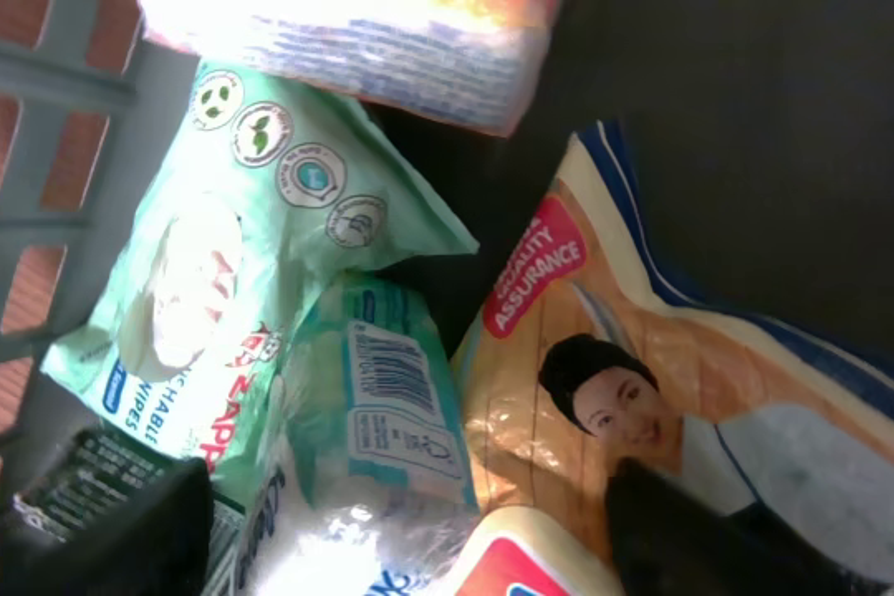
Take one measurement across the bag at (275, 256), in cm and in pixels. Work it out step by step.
True size ≈ 9.1 cm
Edge pixels: (156, 449), (364, 114)
Apparent size = √((364 - 156)² + (449 - 114)²) = 394 px
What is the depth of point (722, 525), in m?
0.07
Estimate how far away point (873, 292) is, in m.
0.12
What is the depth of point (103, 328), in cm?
14.1
